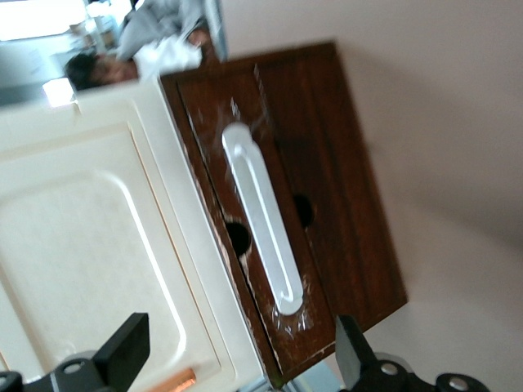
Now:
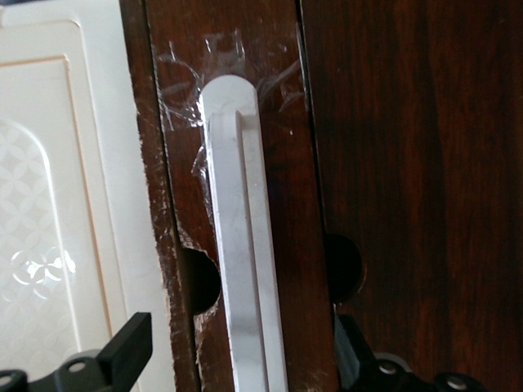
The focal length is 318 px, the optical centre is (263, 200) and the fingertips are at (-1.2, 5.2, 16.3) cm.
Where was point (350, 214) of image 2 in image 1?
[303, 183]
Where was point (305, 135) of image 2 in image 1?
[274, 150]
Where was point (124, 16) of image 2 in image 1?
[168, 99]
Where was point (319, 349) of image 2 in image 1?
[304, 254]
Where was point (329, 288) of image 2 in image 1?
[301, 222]
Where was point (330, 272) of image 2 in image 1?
[301, 213]
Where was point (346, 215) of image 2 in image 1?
[301, 184]
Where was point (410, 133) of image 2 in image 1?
[319, 141]
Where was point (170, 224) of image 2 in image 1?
[218, 210]
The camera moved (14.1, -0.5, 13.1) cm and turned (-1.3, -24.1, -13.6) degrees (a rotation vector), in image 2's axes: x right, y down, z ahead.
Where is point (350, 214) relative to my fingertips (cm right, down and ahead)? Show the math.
Match in image 1: (303, 183)
Lens distortion: small
Corrected for the turn = (303, 183) rotated by (1.3, 24.1, 13.6) degrees = (459, 202)
Disparity in x = 459 - 350 = 109 px
Pixels from centre = 459 - 263 = 196 px
Depth = (focal length * move right - pixels from centre * move ahead) / disparity = (318 * 14.1 - 196 * 13.1) / 109 = (4483.8 - 2567.6) / 109 = 1916.2 / 109 = 17.6 cm
Right of the camera = (x - centre x) * depth / focal length = (350 - 263) * 17.6 / 318 = 4.8 cm
Down from the camera = (y - centre y) * depth / focal length = (214 - 200) * 17.6 / 318 = 0.8 cm
From the fingertips = (right, down, depth) - fingertips = (4.8, 0.8, 17.6) - (-1.2, 5.2, 16.3) = (6.0, -4.4, 1.3) cm
If I closed now, would that point be between the fingertips? no
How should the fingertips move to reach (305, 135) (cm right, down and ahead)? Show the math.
Match in image 1: (274, 150)
Lens distortion: small
Corrected for the turn = (274, 150) rotated by (1.3, 24.1, 13.6) degrees = (432, 158)
Disparity in x = 432 - 305 = 127 px
Pixels from centre = 432 - 263 = 169 px
Depth = (focal length * move right - pixels from centre * move ahead) / disparity = (318 * 14.1 - 169 * 13.1) / 127 = (4483.8 - 2213.9) / 127 = 2269.9 / 127 = 17.9 cm
Right of the camera = (x - centre x) * depth / focal length = (305 - 263) * 17.9 / 318 = 2.4 cm
Down from the camera = (y - centre y) * depth / focal length = (135 - 200) * 17.9 / 318 = -3.7 cm
From the fingertips = (right, down, depth) - fingertips = (2.4, -3.7, 17.9) - (-1.2, 5.2, 16.3) = (3.6, -8.9, 1.6) cm
If I closed now, would that point be between the fingertips? no
